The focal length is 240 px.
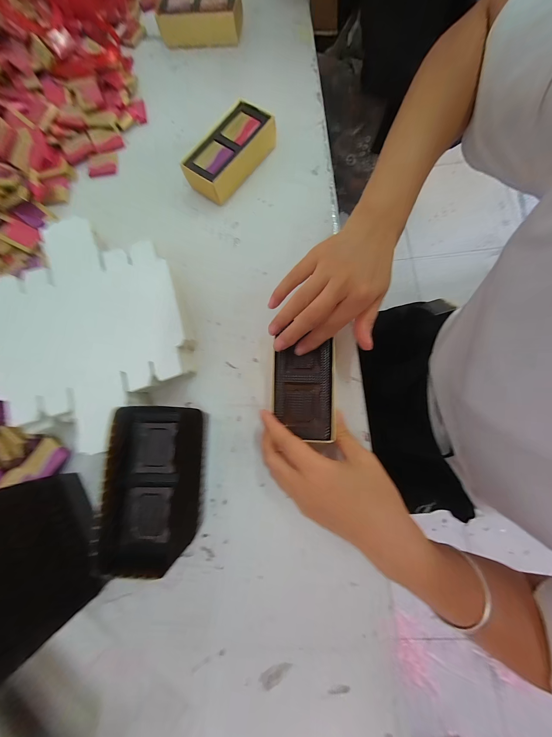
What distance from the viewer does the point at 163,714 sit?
21.0cm

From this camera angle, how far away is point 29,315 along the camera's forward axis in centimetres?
25.5

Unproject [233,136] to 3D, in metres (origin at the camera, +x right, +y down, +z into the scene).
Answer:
(-0.051, -0.278, 0.293)

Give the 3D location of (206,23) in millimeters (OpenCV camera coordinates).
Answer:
(-97, -479, 341)

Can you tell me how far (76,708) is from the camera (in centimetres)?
21.3

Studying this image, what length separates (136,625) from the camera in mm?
225

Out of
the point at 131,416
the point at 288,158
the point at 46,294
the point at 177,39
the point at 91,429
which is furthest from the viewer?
the point at 177,39

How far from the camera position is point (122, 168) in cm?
33.6

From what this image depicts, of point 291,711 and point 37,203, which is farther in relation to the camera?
point 37,203

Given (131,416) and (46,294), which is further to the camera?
(46,294)

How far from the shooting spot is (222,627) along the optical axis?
220 mm

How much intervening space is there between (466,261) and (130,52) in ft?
3.949

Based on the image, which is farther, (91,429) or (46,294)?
(46,294)

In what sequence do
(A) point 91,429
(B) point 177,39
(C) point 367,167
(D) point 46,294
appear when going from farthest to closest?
(C) point 367,167, (B) point 177,39, (D) point 46,294, (A) point 91,429

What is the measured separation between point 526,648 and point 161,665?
0.306 metres

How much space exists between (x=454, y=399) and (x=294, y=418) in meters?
0.206

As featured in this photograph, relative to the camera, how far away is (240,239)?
30.1cm

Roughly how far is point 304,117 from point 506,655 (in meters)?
0.599

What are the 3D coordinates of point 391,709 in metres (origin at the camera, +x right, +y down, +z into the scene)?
(0.096, 0.283, 0.204)

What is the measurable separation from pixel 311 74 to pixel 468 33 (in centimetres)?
21.5

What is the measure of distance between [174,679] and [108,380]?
0.275m

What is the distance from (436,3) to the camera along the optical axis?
444mm

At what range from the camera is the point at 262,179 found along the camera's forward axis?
301 millimetres
